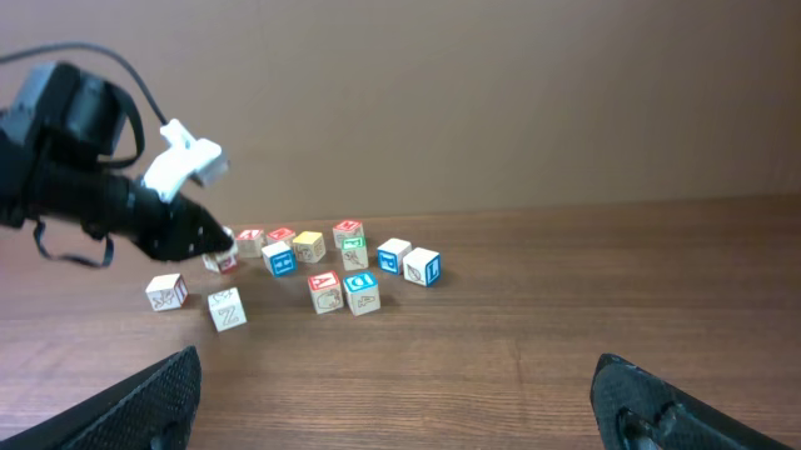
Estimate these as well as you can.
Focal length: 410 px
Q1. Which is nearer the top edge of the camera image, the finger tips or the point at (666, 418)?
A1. the finger tips

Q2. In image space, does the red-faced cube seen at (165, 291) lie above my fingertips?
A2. yes

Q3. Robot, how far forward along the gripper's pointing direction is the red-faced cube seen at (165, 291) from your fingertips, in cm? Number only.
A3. 30.7

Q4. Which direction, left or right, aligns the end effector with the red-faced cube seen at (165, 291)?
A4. left

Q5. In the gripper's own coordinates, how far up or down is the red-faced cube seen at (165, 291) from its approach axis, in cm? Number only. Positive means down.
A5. 18.7

